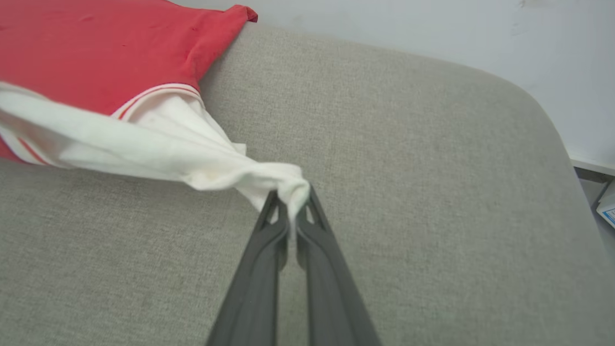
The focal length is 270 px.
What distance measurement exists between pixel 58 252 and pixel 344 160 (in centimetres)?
20.4

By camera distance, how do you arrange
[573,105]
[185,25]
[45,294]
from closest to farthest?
1. [45,294]
2. [185,25]
3. [573,105]

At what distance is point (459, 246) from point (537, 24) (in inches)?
17.58

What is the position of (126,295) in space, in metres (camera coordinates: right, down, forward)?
(-0.105, 0.072, 0.148)

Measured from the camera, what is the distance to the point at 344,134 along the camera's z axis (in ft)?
0.77

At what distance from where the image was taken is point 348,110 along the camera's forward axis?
251mm

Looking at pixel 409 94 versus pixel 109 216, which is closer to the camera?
pixel 109 216

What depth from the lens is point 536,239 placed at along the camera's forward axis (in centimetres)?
22.1

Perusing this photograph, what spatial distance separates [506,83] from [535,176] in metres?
0.14

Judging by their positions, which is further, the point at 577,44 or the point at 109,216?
the point at 577,44

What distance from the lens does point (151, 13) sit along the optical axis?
262 millimetres

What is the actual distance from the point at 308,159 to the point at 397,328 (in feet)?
0.42

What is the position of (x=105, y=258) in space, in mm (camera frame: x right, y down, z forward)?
(-124, 52, 155)

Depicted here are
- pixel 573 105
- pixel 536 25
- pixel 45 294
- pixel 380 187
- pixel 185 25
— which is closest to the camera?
pixel 45 294

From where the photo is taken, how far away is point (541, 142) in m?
0.29

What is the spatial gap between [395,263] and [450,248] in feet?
0.15

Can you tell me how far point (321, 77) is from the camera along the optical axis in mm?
271

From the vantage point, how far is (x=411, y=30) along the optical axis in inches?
18.41

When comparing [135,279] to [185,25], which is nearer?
[135,279]

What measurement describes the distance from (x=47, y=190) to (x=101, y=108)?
0.07 meters

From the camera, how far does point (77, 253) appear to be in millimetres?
153

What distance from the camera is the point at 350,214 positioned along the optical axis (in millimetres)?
198

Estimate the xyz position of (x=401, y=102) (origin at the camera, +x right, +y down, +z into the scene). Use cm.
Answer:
(9.1, -6.9, 27.0)
